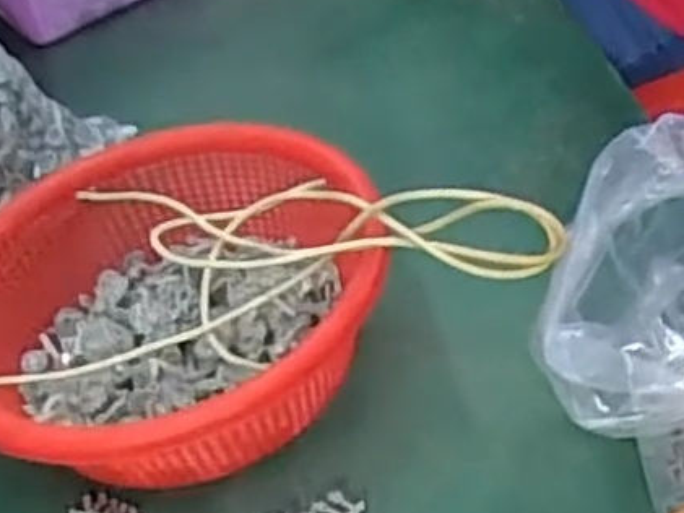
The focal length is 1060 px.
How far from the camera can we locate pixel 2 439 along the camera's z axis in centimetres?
50.0

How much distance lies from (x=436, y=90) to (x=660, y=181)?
0.29m

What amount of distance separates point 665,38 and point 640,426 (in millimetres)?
759

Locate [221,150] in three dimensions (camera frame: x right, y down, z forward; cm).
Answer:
(-6.8, -6.3, 63.9)

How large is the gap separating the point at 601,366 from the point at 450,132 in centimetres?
34.5

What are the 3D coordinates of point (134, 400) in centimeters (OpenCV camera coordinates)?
(-10.2, 7.2, 55.9)

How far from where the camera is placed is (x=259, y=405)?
0.49 meters

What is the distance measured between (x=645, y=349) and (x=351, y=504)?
19.7 cm

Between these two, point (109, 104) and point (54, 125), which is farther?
point (109, 104)

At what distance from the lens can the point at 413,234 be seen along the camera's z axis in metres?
0.49

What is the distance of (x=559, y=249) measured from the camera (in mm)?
448

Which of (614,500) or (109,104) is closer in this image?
(614,500)

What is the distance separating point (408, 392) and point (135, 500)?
0.481ft

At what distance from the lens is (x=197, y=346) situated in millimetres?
579

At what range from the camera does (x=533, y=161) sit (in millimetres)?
665

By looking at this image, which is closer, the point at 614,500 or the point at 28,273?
the point at 614,500

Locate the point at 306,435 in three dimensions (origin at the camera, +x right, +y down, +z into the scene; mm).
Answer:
(-16, 92, 555)

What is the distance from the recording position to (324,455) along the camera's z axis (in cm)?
54.7

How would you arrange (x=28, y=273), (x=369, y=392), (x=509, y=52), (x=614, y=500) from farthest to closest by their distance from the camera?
(x=509, y=52) > (x=28, y=273) > (x=369, y=392) > (x=614, y=500)

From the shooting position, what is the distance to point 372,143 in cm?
72.2

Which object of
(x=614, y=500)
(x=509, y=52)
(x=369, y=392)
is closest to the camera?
(x=614, y=500)

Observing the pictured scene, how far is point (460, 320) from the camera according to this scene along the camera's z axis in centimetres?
59.8

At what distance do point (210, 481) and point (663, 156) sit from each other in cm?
27.6
